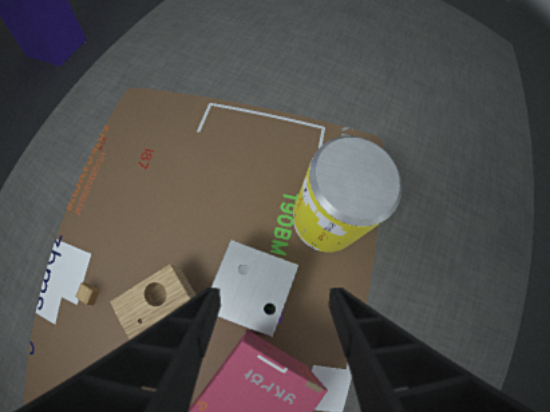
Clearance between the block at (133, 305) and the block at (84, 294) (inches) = 1.4
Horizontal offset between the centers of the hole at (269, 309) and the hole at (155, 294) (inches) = 4.0
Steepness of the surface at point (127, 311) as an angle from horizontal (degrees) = 0
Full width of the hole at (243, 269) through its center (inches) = 0.3
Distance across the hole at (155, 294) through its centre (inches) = 0.9
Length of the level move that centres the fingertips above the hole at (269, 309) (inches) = 0.3
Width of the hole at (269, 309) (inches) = 0.4
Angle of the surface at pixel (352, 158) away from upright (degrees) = 90
